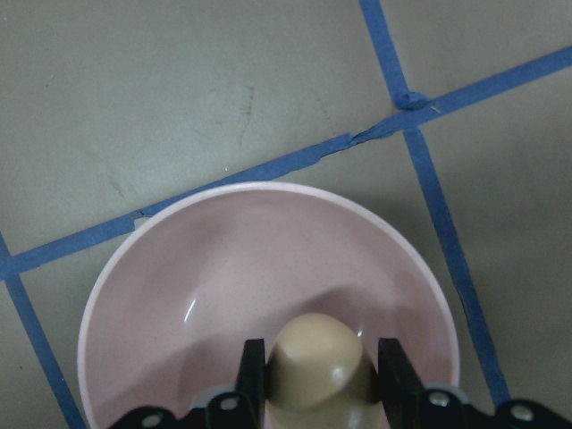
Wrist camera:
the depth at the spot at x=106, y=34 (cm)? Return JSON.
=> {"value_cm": 21.6}
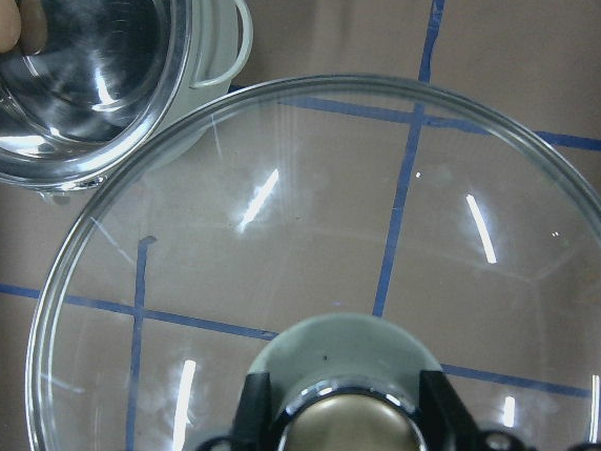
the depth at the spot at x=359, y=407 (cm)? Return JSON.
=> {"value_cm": 13.0}
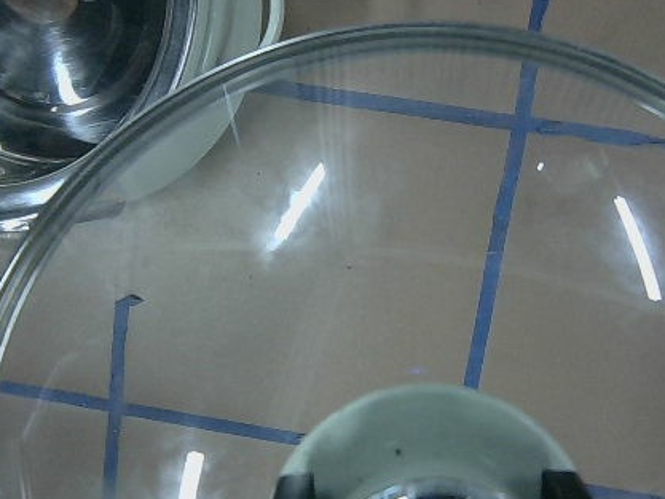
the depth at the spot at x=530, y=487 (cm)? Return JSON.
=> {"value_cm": 14.2}
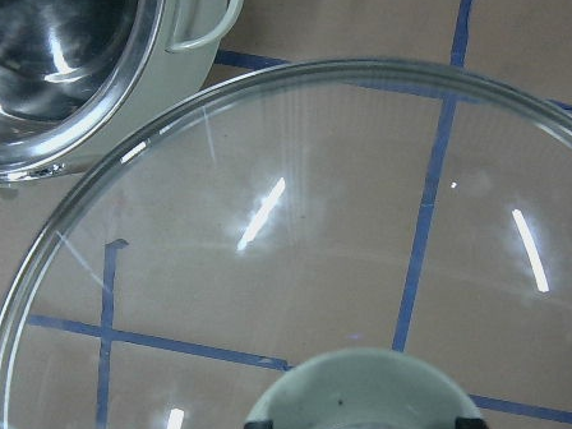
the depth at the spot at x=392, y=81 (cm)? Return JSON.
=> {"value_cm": 20.2}
